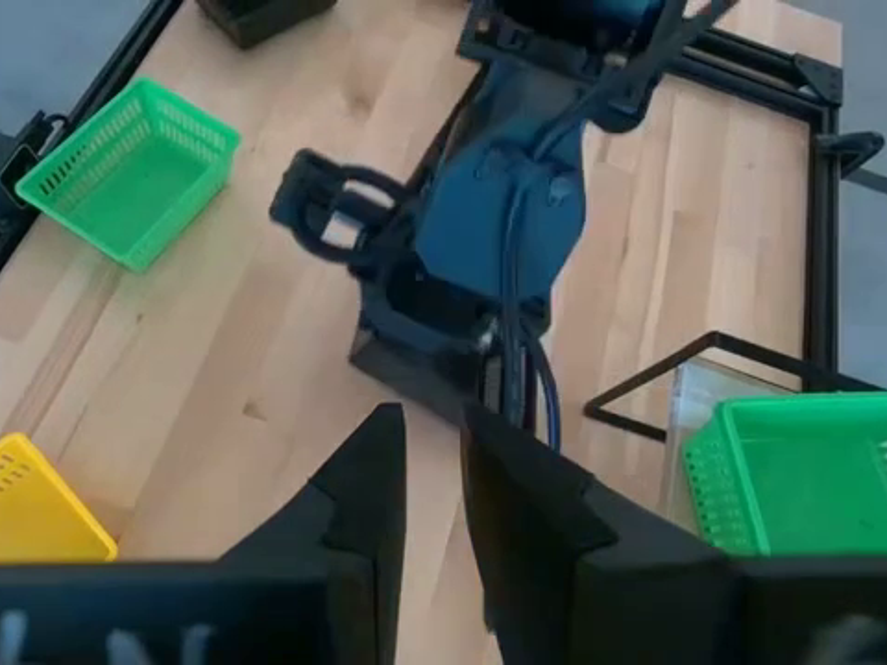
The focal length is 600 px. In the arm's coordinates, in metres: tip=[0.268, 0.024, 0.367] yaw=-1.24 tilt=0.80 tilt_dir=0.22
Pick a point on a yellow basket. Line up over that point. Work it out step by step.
Yellow basket: pixel (2, 516)
Spot straight below the gripper: (337, 566)
Error right in the picture: about -0.244 m
Error up in the picture: about 0.029 m
Picture right, in the arm's axes = (cos(yaw), sin(yaw)) = (cos(-1.24), sin(-1.24)) = (0.325, -0.946)
Picture up, in the arm's axes = (-sin(yaw), cos(yaw)) = (0.946, 0.325)
Move = error right * picture right + error up * picture up = -0.244 * (0.325, -0.946) + 0.029 * (0.946, 0.325) = (-0.052, 0.240) m
New position = tip + move = (0.268, 0.024) + (-0.052, 0.240) = (0.216, 0.264) m
Distance to move = sqrt((-0.052)^2 + 0.240^2) = 0.246 m
Already lined up (within 0.02 m)? 0.246 >= 0.02, so no
